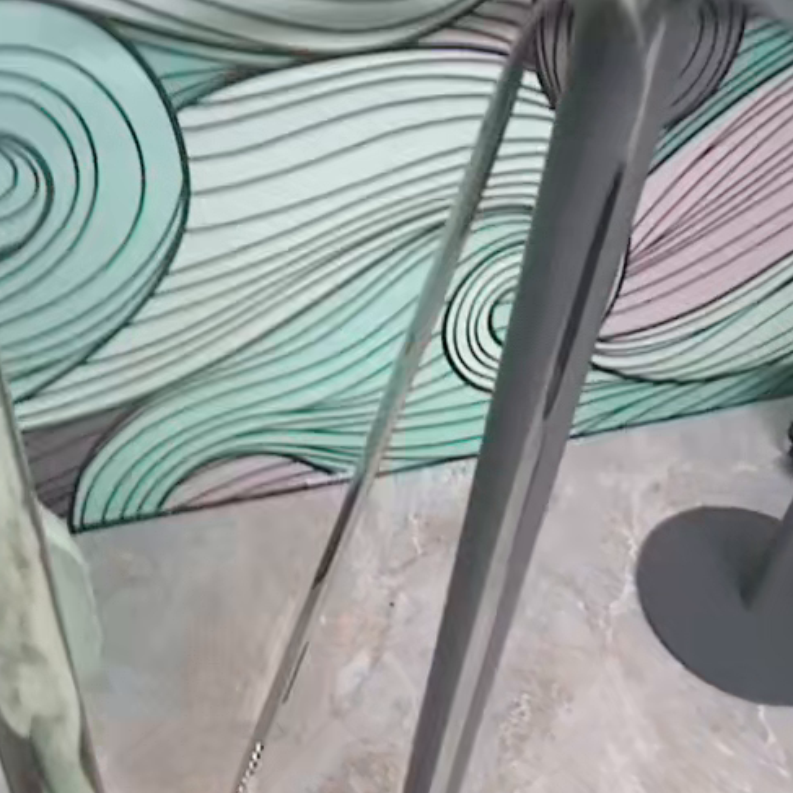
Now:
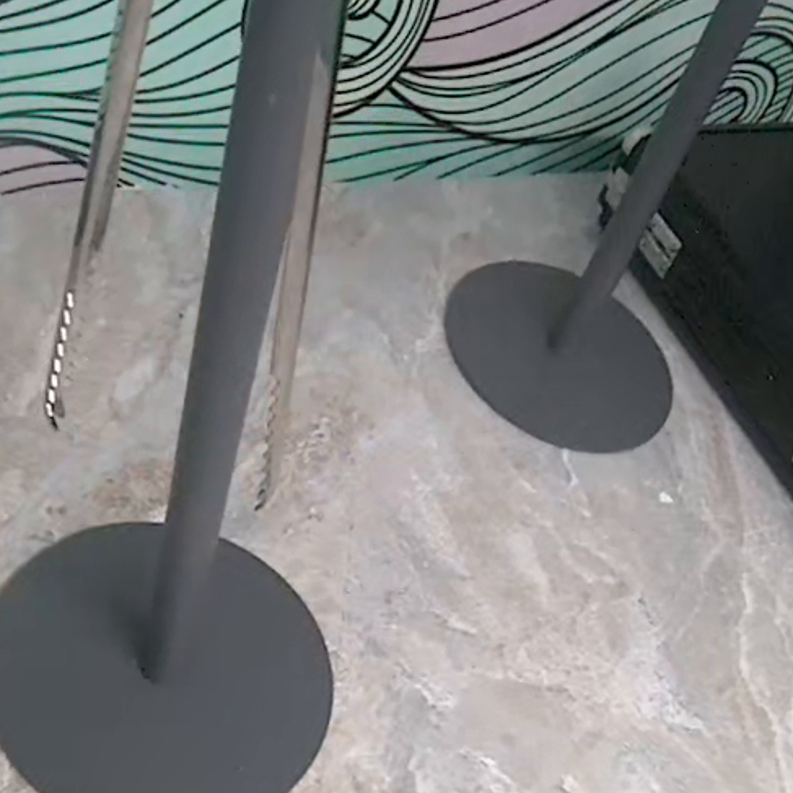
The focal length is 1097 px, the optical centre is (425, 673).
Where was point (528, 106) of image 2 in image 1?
[713, 349]
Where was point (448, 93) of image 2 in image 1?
[634, 352]
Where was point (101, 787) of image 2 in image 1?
out of view
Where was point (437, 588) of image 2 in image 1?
out of view
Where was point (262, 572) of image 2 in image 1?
out of view
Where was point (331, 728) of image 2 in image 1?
out of view
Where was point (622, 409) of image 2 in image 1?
out of view
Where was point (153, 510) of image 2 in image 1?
out of view
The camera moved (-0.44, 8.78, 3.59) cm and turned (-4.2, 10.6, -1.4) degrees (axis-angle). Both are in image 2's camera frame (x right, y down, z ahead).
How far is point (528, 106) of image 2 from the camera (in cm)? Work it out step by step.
In image 1: (713, 349)
Lens distortion: small, but non-square pixels can throw off triangulation
Estimated depth ~ 70.6 cm
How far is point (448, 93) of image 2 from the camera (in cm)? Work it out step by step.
In image 1: (634, 352)
Lens distortion: small, but non-square pixels can throw off triangulation
Estimated depth ~ 67.3 cm
